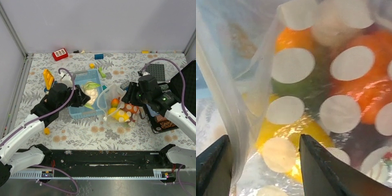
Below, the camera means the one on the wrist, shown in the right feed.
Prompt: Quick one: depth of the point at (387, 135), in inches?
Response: The point at (387, 135) sits about 8.9 in away.

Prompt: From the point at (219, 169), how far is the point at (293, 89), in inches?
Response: Close to 4.3 in.

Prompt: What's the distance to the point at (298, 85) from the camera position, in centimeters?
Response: The depth is 20.5 cm.

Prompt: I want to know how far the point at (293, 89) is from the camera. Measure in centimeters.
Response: The point at (293, 89) sits about 20.6 cm away.

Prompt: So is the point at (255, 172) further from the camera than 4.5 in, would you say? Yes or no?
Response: yes

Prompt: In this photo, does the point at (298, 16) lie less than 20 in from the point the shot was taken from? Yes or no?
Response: yes

